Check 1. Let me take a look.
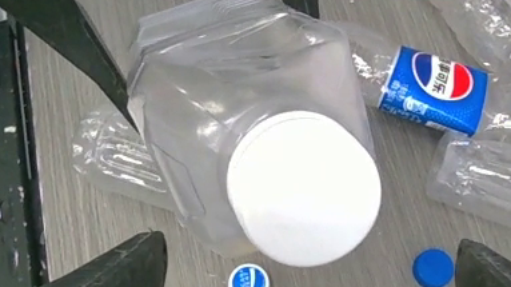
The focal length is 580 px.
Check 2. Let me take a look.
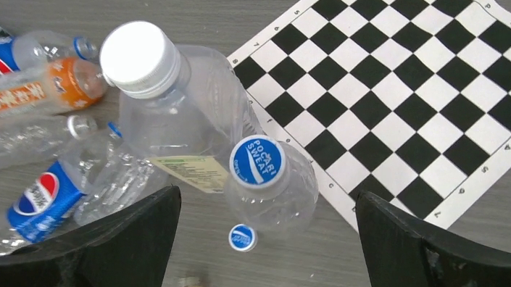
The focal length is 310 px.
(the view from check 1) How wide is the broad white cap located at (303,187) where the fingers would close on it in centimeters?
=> It's about 4.2 cm across.
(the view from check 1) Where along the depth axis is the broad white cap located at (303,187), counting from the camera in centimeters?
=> Roughly 15.4 cm from the viewpoint.
